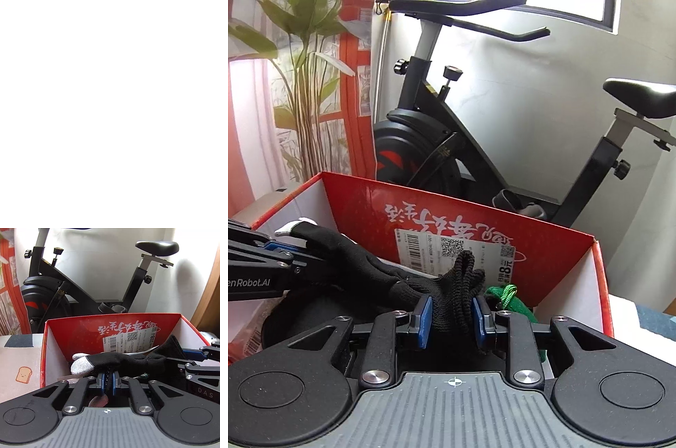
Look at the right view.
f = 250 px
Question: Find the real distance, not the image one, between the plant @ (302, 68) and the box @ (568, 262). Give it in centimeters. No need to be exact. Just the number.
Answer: 61

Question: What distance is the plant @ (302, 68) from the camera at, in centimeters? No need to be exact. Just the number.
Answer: 42

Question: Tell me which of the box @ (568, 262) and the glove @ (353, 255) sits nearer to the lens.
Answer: glove

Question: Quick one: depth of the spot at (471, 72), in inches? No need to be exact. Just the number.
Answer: 35

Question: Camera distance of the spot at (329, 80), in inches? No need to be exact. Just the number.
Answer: 20

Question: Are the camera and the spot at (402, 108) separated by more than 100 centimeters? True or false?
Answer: false

